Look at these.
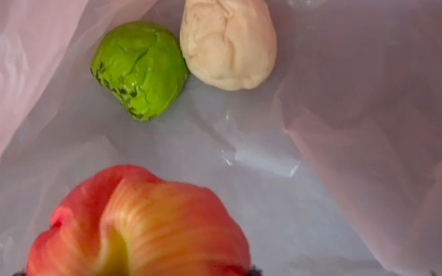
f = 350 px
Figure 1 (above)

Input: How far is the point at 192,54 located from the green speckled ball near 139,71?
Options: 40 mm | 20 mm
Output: 40 mm
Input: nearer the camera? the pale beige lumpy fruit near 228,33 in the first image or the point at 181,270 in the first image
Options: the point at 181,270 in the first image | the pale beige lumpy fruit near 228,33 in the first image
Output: the point at 181,270 in the first image
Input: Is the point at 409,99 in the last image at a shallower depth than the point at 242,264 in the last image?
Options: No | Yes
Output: No
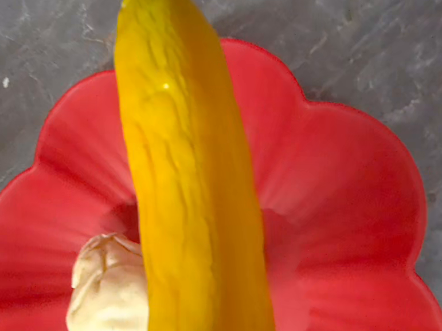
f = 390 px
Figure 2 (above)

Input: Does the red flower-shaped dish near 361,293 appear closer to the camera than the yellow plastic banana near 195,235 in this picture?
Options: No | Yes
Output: No
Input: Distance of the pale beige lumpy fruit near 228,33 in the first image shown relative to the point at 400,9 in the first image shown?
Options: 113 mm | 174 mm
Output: 113 mm
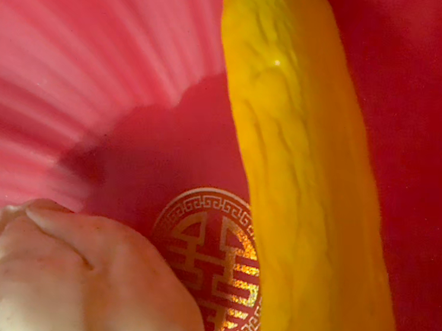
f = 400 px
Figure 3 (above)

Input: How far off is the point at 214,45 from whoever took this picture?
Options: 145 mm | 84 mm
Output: 145 mm
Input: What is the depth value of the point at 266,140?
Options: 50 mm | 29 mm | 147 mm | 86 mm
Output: 86 mm
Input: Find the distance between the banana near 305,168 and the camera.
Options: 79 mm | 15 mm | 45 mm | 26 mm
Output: 79 mm
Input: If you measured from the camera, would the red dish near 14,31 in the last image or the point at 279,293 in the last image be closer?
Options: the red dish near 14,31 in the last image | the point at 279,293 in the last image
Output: the point at 279,293 in the last image
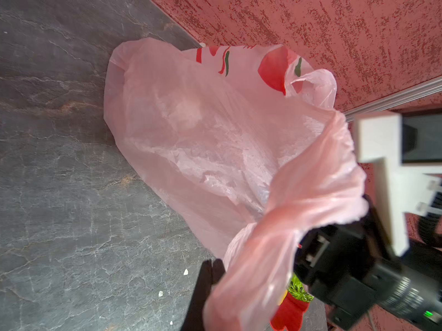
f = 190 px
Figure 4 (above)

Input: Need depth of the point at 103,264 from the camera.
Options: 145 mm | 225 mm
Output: 225 mm
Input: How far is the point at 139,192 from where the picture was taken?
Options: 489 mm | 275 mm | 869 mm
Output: 275 mm
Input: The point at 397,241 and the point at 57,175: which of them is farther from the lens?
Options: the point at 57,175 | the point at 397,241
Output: the point at 57,175
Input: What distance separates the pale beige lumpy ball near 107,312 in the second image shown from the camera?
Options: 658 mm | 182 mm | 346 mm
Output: 182 mm
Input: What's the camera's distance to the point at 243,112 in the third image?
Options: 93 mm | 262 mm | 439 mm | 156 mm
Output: 93 mm
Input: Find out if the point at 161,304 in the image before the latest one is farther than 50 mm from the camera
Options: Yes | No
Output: Yes
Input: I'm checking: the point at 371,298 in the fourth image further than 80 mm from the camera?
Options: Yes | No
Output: Yes
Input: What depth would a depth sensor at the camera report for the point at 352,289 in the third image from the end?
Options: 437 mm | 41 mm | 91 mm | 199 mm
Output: 199 mm
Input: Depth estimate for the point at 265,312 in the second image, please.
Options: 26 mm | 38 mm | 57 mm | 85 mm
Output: 85 mm
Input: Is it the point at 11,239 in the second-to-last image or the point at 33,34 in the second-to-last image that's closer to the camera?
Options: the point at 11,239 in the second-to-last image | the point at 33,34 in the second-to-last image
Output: the point at 11,239 in the second-to-last image
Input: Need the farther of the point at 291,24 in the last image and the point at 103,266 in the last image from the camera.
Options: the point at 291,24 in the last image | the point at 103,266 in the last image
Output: the point at 291,24 in the last image
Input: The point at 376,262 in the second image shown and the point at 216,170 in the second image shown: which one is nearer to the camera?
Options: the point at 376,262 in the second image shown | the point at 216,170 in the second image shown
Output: the point at 216,170 in the second image shown
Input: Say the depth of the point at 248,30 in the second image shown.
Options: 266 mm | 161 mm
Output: 266 mm
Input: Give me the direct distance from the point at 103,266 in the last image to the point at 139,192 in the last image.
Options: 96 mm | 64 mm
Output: 96 mm
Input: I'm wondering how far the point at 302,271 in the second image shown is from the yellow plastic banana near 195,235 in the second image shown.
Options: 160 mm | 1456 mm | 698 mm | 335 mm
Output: 160 mm
